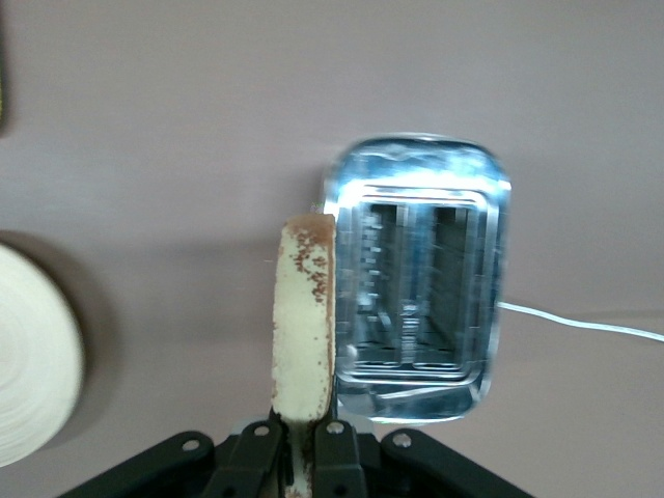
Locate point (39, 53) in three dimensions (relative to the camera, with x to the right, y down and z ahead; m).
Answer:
(-0.353, -0.237, 0.478)

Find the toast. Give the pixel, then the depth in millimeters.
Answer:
(304, 312), 122 millimeters

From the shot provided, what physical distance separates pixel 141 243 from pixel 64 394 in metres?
0.210

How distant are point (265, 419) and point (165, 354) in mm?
460

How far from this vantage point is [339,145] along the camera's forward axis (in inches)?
19.48

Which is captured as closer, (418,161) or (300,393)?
(300,393)

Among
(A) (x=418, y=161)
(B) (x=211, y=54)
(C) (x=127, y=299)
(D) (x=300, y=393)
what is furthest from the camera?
(C) (x=127, y=299)

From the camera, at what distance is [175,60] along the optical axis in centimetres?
48.0

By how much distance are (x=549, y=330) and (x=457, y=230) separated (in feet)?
0.890

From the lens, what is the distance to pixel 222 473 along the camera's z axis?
0.302 feet

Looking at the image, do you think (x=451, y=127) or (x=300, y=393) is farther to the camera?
(x=451, y=127)

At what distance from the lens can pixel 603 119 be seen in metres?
0.493

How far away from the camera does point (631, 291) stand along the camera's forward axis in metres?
0.523

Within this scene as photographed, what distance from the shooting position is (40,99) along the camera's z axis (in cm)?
48.5

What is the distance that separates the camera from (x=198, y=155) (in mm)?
495

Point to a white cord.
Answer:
[581, 325]

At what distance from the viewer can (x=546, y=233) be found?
51.2 centimetres

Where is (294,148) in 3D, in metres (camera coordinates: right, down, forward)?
(-0.050, -0.125, 0.495)

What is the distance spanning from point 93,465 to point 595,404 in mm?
697
